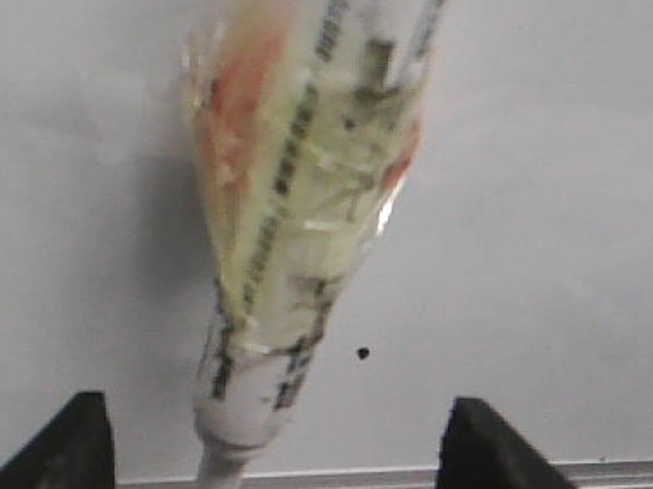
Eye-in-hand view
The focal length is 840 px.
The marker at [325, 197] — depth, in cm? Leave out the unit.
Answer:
9.4
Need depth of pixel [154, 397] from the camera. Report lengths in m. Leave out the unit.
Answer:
0.144
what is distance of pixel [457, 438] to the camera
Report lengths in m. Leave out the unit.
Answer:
0.107
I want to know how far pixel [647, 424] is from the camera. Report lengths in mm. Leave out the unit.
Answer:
175
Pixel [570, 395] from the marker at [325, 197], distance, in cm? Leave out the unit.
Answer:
9.1
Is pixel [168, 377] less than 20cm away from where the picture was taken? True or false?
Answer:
True
